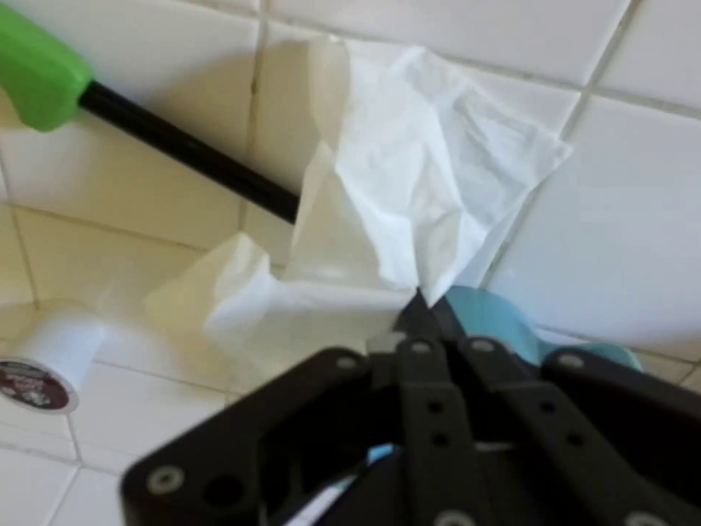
If I'm looking through this camera, how far away is the point at (401,466), in mm? Answer in a sentence.
In camera coordinates, the point at (401,466) has a depth of 87 mm.
If I'm looking through this camera, how far away is the point at (577,287), in mm? Answer in a sentence.
In camera coordinates, the point at (577,287) has a depth of 242 mm.
If I'm looking through this camera, how far away is the point at (136,486), in mm? Answer in a sentence.
In camera coordinates, the point at (136,486) has a depth of 81 mm.
